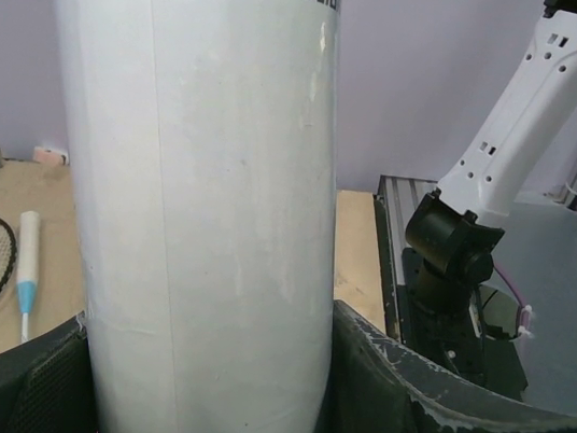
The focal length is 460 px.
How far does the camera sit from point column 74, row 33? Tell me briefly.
In camera coordinates, point column 74, row 33 has a depth of 8.4 centimeters.
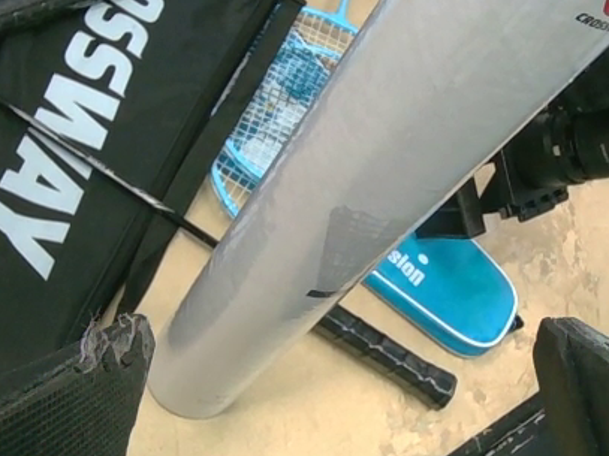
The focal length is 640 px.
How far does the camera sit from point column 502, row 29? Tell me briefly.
In camera coordinates, point column 502, row 29 has a depth of 16.3 centimeters.
